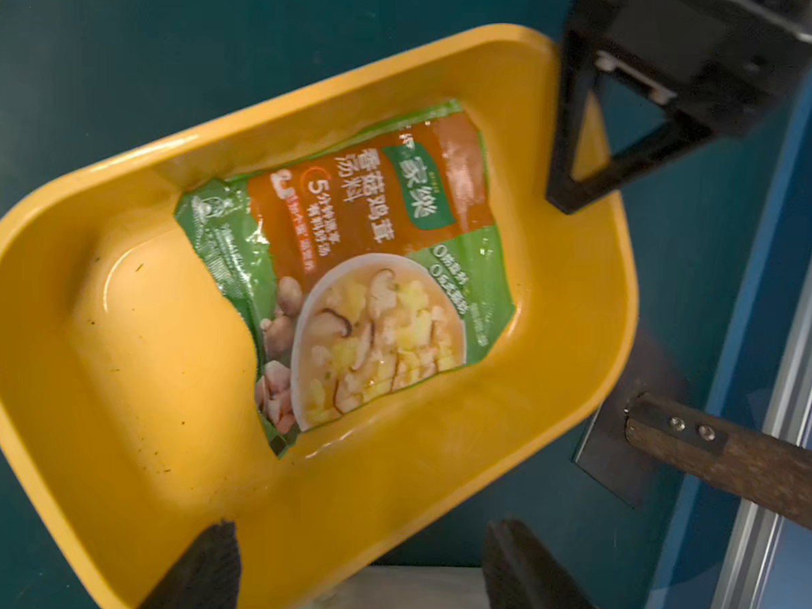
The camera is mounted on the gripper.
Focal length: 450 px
How far must the jaws travel forward to reach the level of the packet at x=372, y=279?
Options: 31.2 centimetres | 14.8 centimetres | 3.3 centimetres | 7.0 centimetres
Answer:
14.8 centimetres
How far to the left or right of where the gripper is pointing is the packet at x=372, y=279? (in cm)
Answer:
right 0.8 centimetres
